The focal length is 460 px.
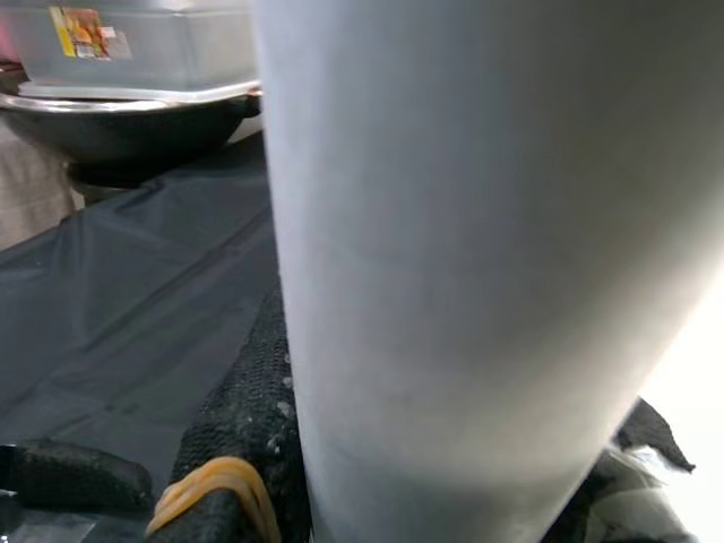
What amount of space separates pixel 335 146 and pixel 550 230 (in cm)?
2.3

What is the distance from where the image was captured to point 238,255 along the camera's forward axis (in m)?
0.404

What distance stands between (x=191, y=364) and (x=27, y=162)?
64.0 centimetres

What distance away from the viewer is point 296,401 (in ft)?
0.208

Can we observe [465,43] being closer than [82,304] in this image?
Yes

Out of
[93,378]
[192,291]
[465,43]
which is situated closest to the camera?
[465,43]

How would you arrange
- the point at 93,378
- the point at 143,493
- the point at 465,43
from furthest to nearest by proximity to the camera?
the point at 93,378, the point at 143,493, the point at 465,43

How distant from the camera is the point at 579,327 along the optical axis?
5.1cm

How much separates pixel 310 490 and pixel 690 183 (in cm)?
5.9

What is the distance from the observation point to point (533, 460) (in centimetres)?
6.3

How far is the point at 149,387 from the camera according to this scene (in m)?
0.277

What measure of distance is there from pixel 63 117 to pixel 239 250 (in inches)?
13.65

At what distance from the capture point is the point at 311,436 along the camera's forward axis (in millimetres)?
63

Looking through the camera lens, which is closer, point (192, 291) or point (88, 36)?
point (192, 291)

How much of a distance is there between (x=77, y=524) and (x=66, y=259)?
25.7cm

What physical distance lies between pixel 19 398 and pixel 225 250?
0.186 m

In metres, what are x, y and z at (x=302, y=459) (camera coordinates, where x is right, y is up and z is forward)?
(-0.008, -0.026, 0.064)

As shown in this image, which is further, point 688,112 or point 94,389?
point 94,389

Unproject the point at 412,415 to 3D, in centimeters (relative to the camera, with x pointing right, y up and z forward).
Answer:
(0.6, -1.9, 5.9)

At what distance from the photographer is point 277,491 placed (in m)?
0.061

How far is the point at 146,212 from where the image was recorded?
0.469m

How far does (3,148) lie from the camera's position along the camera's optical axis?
2.249 feet

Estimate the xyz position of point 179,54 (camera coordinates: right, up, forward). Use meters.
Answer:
(-0.241, 0.282, 0.598)
